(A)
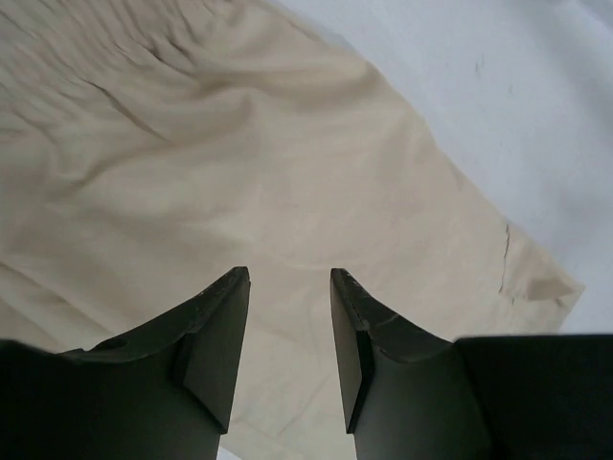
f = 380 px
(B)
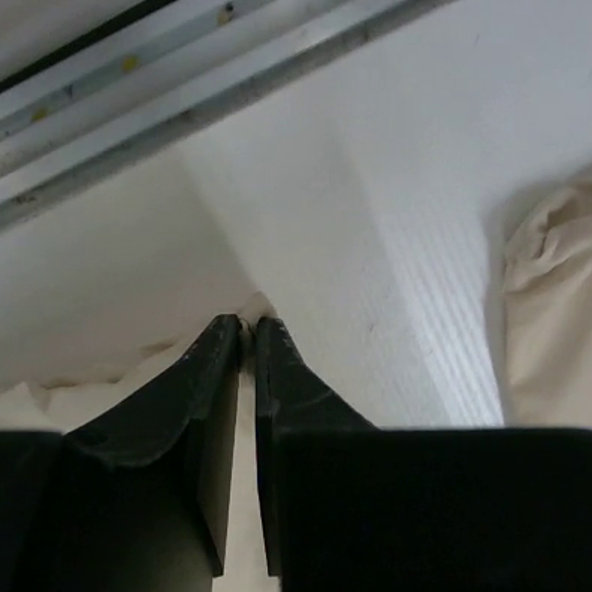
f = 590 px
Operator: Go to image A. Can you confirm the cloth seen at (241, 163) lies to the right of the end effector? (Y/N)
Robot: N.
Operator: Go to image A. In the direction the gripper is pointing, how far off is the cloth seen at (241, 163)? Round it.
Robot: 9 cm.
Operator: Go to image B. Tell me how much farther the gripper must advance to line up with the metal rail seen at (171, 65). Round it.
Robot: 12 cm.
